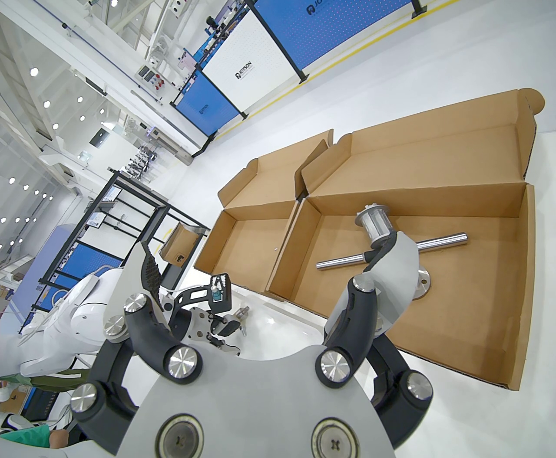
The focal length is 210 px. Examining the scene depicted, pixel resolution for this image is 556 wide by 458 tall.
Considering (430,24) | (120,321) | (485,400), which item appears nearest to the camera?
(120,321)

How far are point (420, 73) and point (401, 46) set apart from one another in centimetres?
60.3

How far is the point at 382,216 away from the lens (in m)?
0.34

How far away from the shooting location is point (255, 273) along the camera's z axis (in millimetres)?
527

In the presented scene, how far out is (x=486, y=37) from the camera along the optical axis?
123.6cm

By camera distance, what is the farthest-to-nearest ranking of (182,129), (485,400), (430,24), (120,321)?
1. (182,129)
2. (430,24)
3. (485,400)
4. (120,321)

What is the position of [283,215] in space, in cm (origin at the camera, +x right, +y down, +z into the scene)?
(2.0, -1.7, 54.9)

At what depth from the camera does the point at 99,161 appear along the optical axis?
13.653 feet

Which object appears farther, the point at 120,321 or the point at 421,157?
the point at 421,157

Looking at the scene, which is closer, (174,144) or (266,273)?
(266,273)

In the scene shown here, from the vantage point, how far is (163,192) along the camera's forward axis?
13.809 feet

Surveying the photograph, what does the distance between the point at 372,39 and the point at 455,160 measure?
2.82m

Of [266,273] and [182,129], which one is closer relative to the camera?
[266,273]

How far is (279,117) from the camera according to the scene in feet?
8.95

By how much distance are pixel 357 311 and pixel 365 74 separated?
2.52 metres

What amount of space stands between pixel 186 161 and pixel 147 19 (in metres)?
3.02

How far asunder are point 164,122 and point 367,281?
13.175 ft

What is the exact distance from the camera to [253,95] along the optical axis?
10.928ft

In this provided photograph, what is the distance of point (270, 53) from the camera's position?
276.0 cm

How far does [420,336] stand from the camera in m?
0.26

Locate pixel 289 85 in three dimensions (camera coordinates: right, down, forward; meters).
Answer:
(0.198, -2.119, 3.169)

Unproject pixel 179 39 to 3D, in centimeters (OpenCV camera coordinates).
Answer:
(-197.7, -375.3, 404.4)

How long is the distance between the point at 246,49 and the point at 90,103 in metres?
3.94
